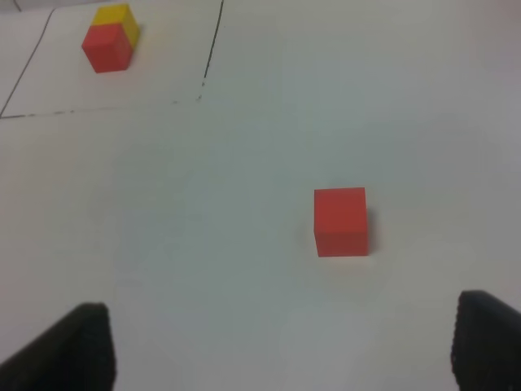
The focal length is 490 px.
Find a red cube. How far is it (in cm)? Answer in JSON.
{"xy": [341, 221], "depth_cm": 37.3}
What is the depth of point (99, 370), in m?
0.110
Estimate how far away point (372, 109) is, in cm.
48.5
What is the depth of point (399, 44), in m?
0.537
